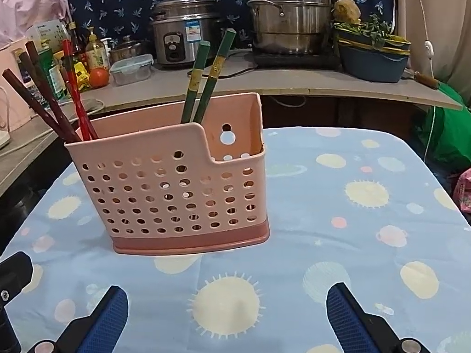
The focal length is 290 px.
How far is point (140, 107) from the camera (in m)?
0.728
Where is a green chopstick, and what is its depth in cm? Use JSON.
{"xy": [229, 35], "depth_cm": 17.2}
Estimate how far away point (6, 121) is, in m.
0.574
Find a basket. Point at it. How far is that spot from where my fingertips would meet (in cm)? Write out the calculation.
Where the fingertips would meet: pixel (230, 292), depth ≈ 12.9 cm
Basket: pixel (168, 186), depth ≈ 25.6 cm
Ahead = object depth − fingertip depth = 25.6 − 12.9 = 12.7 cm
Right of the fingertips ≈ -5.5 cm
Down from the fingertips ≈ -6.2 cm
Total distance = √(ahead² + right² + down²) = √(12.7² + (-5.5)² + (-6.2)²) = 15.2 cm
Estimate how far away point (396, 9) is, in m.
0.766
